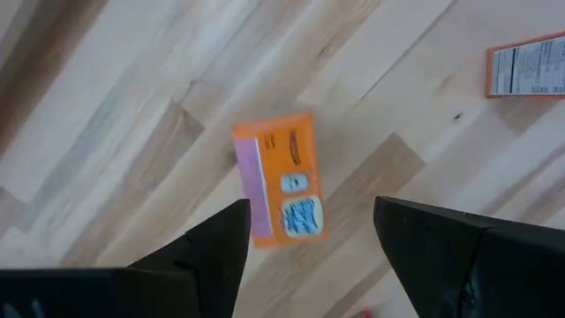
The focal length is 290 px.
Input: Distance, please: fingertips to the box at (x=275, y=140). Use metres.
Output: 0.050
